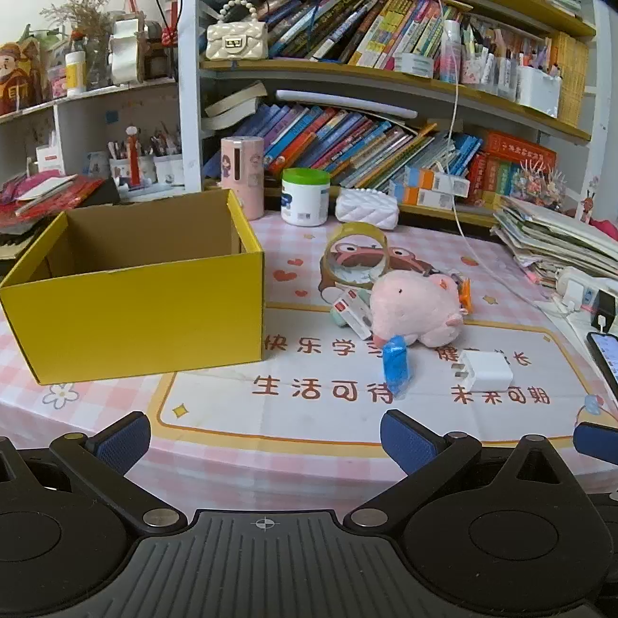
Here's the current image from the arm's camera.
**Question:** Suppose the white jar is pushed on its left side, camera view. Does it slide toward the pink plush?
**Answer:** Yes

**Question:** Would choosing the white jar be an error if the request was for whichever of the white jar and the white charger is further right in the image?
**Answer:** Yes

**Question:** Would a gripper entering from the right border of the photo reach the pink plush sooner than one entering from the left border?
**Answer:** Yes

**Question:** Ranking the objects by how close they appear to the image's bottom edge, closest first, does the white jar rank above the blue packet near (397,366)?
**Answer:** No

**Question:** Claim one says the yellow cardboard box near (137,309) is the smaller object; claim two says the white charger is the smaller object. Which is right, claim one or claim two?
**Answer:** Claim two

**Question:** Pulling a blind down over this picture from the top, which disappears first: the white jar or the white charger?
**Answer:** The white jar

